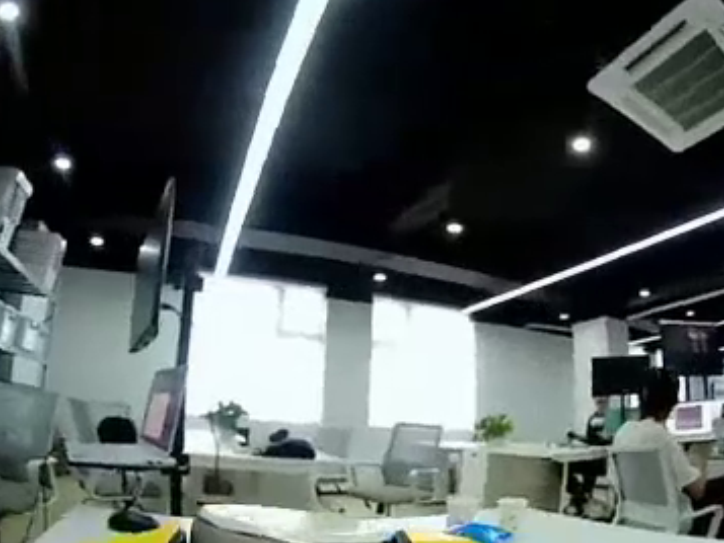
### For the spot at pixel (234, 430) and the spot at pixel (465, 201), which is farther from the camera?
the spot at pixel (465, 201)

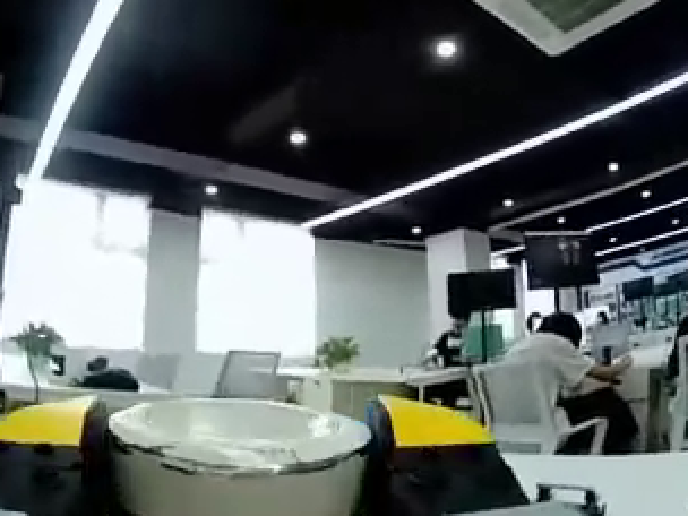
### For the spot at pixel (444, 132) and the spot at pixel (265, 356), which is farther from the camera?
the spot at pixel (444, 132)

